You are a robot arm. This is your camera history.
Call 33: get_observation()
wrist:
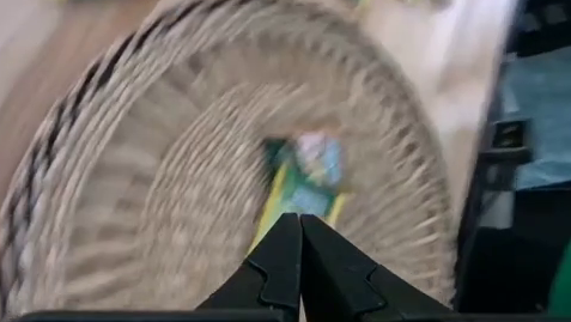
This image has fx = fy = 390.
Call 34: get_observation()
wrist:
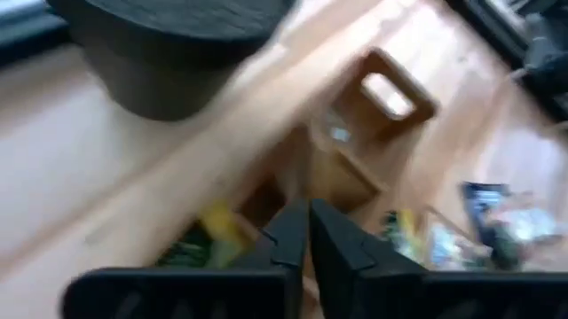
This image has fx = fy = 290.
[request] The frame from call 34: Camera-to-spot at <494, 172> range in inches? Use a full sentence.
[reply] Relative to the camera, the spot at <494, 172> sits at a depth of 12.8 inches.
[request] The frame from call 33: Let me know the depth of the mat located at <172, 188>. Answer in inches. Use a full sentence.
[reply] The image puts the mat located at <172, 188> at a depth of 8.3 inches.
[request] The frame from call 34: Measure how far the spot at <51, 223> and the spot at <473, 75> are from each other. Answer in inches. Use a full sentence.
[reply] Going straight from the spot at <51, 223> to the spot at <473, 75> covers 18.5 inches.
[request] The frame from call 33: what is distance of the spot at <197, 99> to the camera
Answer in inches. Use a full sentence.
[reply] As far as I can tell, the spot at <197, 99> is 8.9 inches from the camera.
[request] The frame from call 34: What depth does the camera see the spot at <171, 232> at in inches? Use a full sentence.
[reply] As far as I can tell, the spot at <171, 232> is 6.5 inches from the camera.
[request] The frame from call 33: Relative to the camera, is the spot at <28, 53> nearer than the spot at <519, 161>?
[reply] Yes
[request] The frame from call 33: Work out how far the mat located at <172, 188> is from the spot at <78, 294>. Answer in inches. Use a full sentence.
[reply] Measured point to point, the mat located at <172, 188> and the spot at <78, 294> are 2.7 inches apart.
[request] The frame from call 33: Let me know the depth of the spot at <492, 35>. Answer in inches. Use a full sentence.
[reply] In camera coordinates, the spot at <492, 35> has a depth of 19.0 inches.
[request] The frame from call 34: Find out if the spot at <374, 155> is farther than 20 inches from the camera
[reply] No
